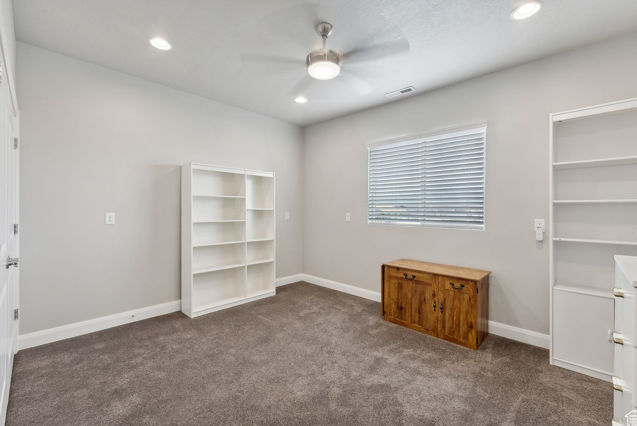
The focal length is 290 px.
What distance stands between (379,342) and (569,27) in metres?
3.10

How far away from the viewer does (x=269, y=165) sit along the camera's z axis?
4686mm

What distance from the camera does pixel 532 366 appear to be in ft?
7.92

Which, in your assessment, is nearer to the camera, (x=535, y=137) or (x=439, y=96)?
(x=535, y=137)

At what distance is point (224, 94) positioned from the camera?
148 inches

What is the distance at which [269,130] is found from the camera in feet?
15.4

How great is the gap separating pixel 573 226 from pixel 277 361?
285 cm

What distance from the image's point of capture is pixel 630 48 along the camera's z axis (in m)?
2.36

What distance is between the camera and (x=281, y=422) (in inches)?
69.7

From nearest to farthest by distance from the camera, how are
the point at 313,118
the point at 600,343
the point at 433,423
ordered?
1. the point at 433,423
2. the point at 600,343
3. the point at 313,118

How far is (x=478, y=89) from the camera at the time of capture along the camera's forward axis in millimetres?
3149

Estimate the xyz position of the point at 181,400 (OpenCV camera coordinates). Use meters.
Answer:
(-0.93, 1.27, 1.98)

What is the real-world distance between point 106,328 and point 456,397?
3.39m

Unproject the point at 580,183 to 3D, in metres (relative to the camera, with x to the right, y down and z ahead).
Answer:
(2.29, -0.26, 2.54)

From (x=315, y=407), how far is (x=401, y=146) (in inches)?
123

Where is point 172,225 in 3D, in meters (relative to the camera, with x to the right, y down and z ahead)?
(-1.82, 0.15, 3.63)

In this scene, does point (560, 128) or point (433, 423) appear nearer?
point (433, 423)

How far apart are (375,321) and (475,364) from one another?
1.14 meters

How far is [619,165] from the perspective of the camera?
7.81 feet

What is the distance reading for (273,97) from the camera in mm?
3813

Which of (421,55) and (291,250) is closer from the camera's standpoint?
(421,55)

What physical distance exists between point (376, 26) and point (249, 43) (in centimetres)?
109

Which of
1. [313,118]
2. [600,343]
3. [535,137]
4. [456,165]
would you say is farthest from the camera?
[313,118]
